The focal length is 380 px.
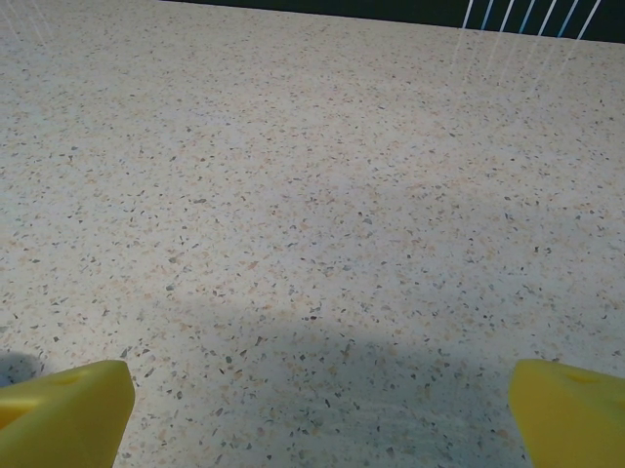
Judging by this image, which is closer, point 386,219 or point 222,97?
point 386,219

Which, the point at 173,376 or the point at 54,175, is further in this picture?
the point at 54,175

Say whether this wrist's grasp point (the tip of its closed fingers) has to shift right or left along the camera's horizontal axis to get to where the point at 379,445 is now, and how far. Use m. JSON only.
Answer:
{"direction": "right", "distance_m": 0.025}

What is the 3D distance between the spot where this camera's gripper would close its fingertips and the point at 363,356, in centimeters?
8.5

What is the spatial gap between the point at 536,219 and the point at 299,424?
0.18 metres

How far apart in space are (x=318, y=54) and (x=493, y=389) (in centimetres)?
30.8

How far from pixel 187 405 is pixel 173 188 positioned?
0.437ft

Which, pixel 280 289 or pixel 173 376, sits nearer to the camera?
pixel 173 376

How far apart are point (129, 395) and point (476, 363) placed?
143 millimetres

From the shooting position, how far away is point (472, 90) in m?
0.31

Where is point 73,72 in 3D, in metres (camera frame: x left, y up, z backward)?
(0.207, 0.142, -0.325)

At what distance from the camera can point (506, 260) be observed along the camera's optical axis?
0.21m

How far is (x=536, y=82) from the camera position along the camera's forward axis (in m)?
0.32

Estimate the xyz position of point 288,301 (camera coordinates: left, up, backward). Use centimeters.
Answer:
(1.3, -3.2, -19.0)

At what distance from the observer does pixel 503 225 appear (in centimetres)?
22.2

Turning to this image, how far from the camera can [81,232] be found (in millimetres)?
216

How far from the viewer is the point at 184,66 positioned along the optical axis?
333 mm

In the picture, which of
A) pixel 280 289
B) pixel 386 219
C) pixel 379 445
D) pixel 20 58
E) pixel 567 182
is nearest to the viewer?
pixel 379 445

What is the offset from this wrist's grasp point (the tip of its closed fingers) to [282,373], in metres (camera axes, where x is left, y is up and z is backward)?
(0.015, -0.025, -0.075)

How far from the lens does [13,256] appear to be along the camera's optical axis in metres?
0.21

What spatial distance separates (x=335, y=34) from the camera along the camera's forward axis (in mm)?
375

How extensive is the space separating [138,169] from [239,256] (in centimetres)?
10.3

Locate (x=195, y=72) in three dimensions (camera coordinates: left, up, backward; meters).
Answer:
(0.102, 0.143, -0.327)

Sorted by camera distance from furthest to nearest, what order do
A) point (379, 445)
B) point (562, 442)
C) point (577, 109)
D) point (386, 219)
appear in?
1. point (577, 109)
2. point (386, 219)
3. point (379, 445)
4. point (562, 442)

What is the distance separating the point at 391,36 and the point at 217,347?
340 mm

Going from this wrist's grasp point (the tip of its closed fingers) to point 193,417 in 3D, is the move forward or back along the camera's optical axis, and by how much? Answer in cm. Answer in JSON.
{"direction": "forward", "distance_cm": 6.3}

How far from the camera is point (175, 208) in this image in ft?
0.75
